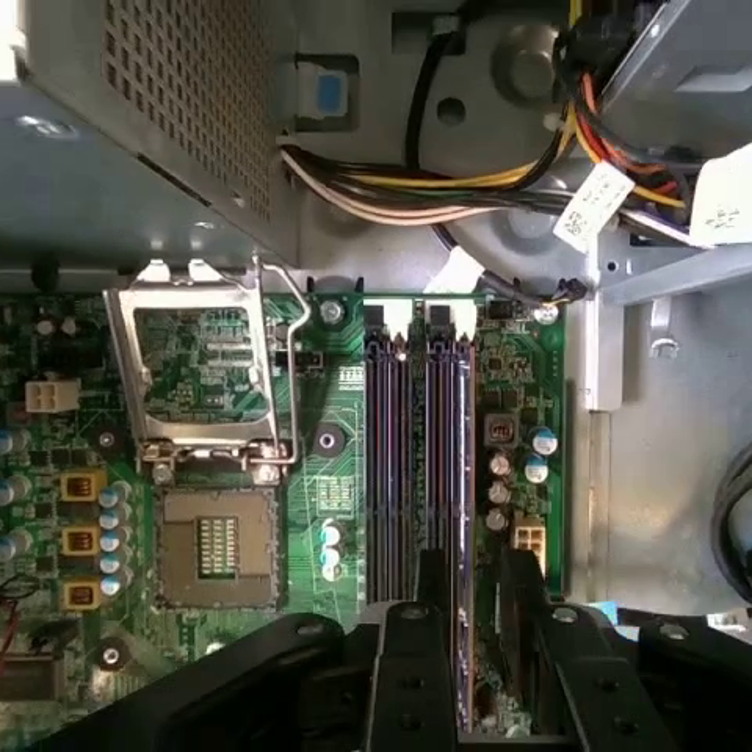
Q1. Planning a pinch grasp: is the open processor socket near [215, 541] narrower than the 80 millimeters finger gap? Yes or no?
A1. Yes.

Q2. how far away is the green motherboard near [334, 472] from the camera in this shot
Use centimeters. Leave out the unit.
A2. 21.0

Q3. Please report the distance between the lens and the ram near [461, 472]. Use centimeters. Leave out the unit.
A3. 19.8

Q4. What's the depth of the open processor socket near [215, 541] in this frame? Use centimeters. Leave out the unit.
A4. 21.0

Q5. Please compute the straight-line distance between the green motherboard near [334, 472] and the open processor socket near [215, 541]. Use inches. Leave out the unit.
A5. 1.8

